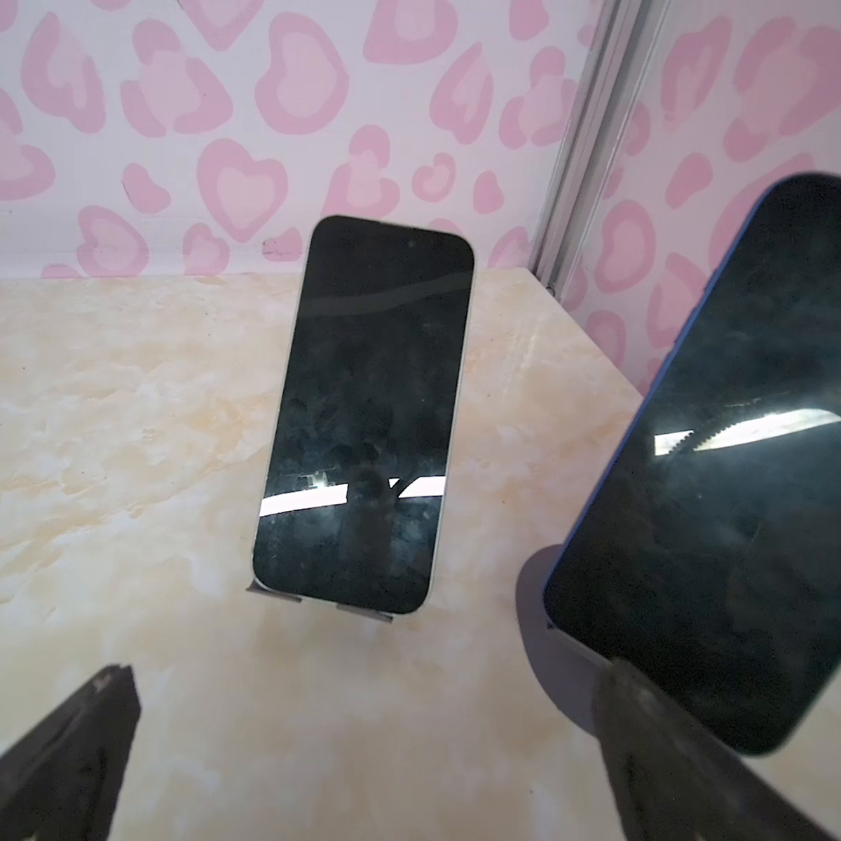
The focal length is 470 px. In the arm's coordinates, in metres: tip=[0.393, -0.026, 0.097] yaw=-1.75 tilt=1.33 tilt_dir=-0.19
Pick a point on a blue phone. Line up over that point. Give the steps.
Blue phone: pixel (785, 450)
Spot straight below the gripper: (344, 812)
Offset right in the image ≈ 0.118 m
Offset up in the image ≈ 0.055 m
Image right, in the arm's axes = (cos(yaw), sin(yaw)) = (cos(-1.75), sin(-1.75)) = (-0.178, -0.984)
Image up, in the arm's axes = (-sin(yaw), cos(yaw)) = (0.984, -0.178)
Move = offset right · image right + offset up · image up = 0.118 · (-0.178, -0.984) + 0.055 · (0.984, -0.178) = (0.033, -0.126) m
Target = tip + move = (0.393, -0.026) + (0.033, -0.126) = (0.426, -0.152) m
Distance to move = √(0.033² + (-0.126)²) = 0.130 m
Lined up to begin with (within 0.02 m)? 0.130 ≥ 0.02, so no
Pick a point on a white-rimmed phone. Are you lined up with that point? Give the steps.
White-rimmed phone: pixel (363, 415)
Spot straight below the gripper: (344, 812)
Offset right in the image ≈ 0.003 m
Offset up in the image ≈ 0.106 m
Image right, in the arm's axes = (cos(yaw), sin(yaw)) = (cos(-1.75), sin(-1.75)) = (-0.178, -0.984)
Image up, in the arm's axes = (-sin(yaw), cos(yaw)) = (0.984, -0.178)
Move = offset right · image right + offset up · image up = 0.003 · (-0.178, -0.984) + 0.106 · (0.984, -0.178) = (0.104, -0.022) m
Target = tip + move = (0.393, -0.026) + (0.104, -0.022) = (0.497, -0.048) m
Distance to move = √(0.104² + (-0.022)²) = 0.106 m
Lined up (within 0.02 m)? 0.106 ≥ 0.02, so no
